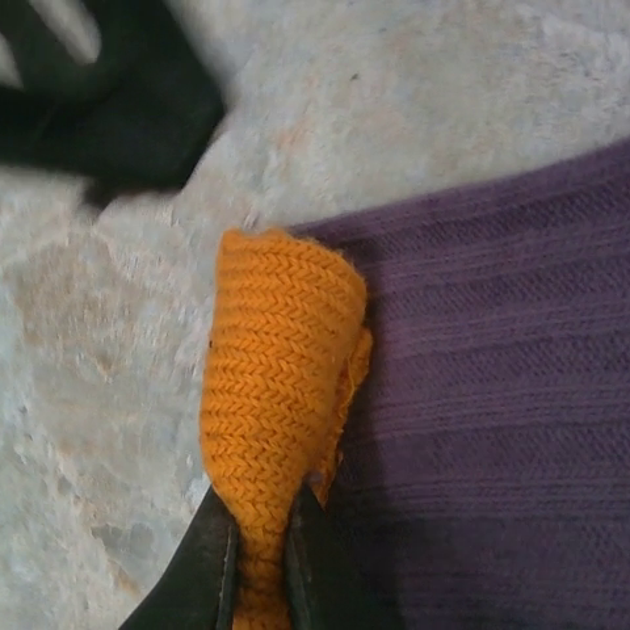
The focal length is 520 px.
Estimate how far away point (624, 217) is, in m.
0.086
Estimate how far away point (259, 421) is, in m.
0.080
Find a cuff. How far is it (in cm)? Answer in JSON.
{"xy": [284, 343], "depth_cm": 8.4}
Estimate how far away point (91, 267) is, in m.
0.150
